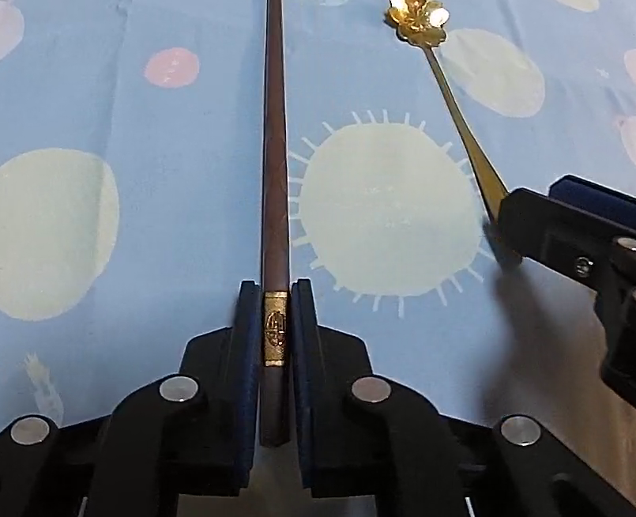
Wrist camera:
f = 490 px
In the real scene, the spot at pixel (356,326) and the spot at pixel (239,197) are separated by 5.0 centimeters, point to point.
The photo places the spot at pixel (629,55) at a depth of 21.7 centimeters.
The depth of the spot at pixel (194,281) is 12.8 centimeters.
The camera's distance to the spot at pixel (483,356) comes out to 13.5 centimeters.
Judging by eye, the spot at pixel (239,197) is 14.0 centimeters from the camera.
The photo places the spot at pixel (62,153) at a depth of 13.3 centimeters.
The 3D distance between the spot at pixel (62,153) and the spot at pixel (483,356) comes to 14.0 centimeters.
